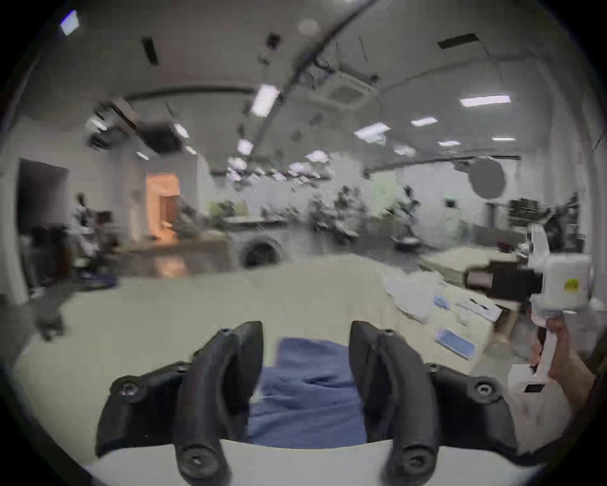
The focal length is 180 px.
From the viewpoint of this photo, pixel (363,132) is 16.2 feet away.
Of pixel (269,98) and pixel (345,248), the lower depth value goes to pixel (269,98).
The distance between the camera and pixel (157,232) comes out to 16.5 feet.
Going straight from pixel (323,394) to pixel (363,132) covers 20.8 feet.
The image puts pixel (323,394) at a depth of 1.0 feet.
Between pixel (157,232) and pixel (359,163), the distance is 27.9 feet.
